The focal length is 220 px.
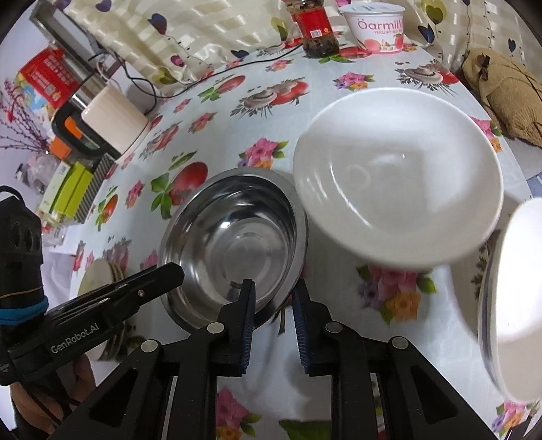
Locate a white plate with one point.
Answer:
(520, 289)

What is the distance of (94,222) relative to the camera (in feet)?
1.253

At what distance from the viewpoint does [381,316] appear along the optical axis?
4.65 inches

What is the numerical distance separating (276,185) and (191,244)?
0.093 m

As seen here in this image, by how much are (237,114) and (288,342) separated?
0.966 ft

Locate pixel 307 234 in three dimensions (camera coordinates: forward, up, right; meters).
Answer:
(0.128, -0.008, 0.021)

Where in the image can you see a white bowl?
(395,172)

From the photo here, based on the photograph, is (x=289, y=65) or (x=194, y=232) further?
(x=289, y=65)

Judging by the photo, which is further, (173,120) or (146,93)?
(146,93)

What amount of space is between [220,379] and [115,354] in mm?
159

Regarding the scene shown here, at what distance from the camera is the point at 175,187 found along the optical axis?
0.272m

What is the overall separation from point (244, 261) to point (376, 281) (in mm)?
102

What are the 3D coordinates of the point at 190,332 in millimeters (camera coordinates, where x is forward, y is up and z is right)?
(131, -79, -57)

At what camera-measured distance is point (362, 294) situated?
0.130 m

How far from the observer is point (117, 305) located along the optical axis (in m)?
0.096

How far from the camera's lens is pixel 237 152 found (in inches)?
9.74

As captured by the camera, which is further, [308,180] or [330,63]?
[330,63]

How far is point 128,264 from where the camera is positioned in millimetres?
250

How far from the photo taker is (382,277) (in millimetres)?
129
